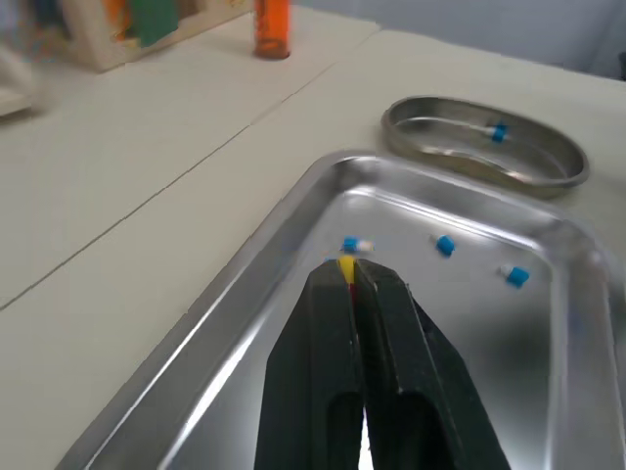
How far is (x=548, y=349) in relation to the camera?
8.57 inches

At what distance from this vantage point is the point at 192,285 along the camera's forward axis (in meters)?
0.23

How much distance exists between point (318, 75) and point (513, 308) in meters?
0.34

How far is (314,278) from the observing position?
0.08m

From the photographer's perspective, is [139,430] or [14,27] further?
[14,27]

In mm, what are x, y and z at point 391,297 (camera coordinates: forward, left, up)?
(75, -15, -12)

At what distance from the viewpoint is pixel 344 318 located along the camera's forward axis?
6.9 centimetres

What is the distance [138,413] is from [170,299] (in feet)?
0.25

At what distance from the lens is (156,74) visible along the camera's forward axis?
42.6cm

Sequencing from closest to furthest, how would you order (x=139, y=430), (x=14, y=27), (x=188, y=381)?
(x=139, y=430) < (x=188, y=381) < (x=14, y=27)

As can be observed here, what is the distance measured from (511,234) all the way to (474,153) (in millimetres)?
108

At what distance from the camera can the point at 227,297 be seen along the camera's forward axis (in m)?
0.20

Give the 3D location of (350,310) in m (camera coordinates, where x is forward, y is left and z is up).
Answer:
(0.072, -0.007, -0.014)

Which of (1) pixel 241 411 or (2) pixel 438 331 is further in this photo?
(1) pixel 241 411

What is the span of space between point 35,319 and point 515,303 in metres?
0.28

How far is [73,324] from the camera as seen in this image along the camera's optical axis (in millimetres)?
207

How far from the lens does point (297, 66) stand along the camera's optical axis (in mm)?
472

